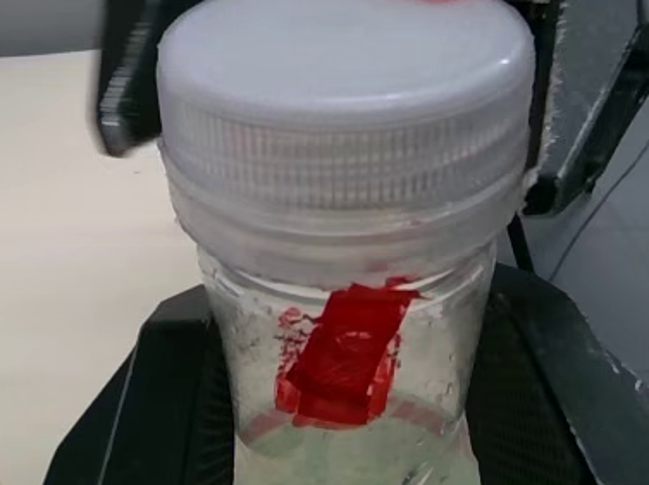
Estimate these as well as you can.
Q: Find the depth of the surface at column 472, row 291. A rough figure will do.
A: about 3 inches
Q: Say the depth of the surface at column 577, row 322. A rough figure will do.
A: about 3 inches
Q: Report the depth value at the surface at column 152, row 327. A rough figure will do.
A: about 3 inches
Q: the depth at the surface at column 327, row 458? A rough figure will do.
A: about 3 inches
